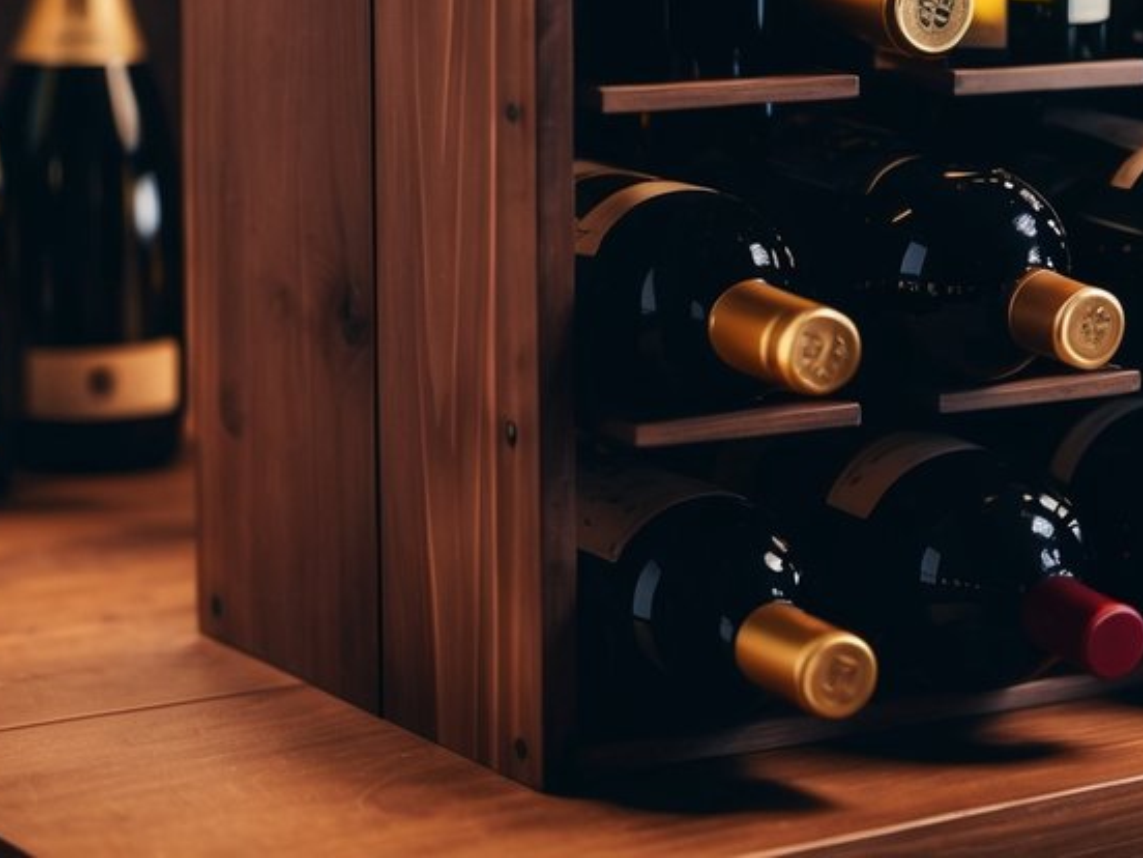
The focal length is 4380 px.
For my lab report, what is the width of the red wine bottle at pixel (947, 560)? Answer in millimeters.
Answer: roughly 82 mm
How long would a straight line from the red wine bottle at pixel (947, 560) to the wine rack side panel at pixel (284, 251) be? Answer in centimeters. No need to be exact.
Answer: roughly 28 cm
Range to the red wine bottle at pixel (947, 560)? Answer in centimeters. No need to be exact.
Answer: roughly 152 cm
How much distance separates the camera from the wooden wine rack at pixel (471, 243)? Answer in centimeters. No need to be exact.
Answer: roughly 150 cm
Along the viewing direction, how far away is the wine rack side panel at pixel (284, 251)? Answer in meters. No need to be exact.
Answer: roughly 1.62 m
